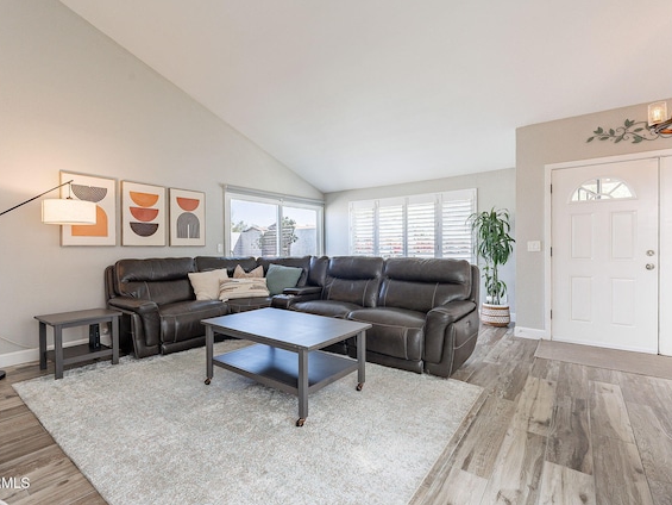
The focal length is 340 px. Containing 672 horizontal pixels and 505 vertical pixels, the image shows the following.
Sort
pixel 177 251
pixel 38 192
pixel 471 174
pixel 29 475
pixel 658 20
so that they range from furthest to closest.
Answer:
pixel 471 174 > pixel 177 251 > pixel 38 192 > pixel 658 20 > pixel 29 475

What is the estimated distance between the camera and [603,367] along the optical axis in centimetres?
324

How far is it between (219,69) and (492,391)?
4.38 m

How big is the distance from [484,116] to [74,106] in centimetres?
459

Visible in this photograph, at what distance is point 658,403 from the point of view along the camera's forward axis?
251 centimetres

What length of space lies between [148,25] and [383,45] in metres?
2.51

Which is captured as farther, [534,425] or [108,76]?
[108,76]

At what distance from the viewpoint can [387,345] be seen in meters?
3.04

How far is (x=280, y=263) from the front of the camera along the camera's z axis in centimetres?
501

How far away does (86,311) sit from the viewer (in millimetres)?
3349

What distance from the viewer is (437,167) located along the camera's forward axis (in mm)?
5446

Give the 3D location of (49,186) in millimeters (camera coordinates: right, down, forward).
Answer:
(-2964, -682, 3446)

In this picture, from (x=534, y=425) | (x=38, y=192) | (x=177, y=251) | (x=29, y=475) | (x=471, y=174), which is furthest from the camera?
(x=471, y=174)

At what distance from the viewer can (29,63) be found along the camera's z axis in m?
3.27

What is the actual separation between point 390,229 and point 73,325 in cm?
485

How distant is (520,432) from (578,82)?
329 cm

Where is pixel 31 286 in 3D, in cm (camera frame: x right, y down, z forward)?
(-306, 34, 334)

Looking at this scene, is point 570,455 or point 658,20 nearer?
point 570,455

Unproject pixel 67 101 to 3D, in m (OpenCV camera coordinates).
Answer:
(-2.86, -1.60, 3.55)

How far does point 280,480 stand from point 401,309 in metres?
2.26

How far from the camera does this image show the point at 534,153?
13.6 ft

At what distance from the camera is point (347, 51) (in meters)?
3.44
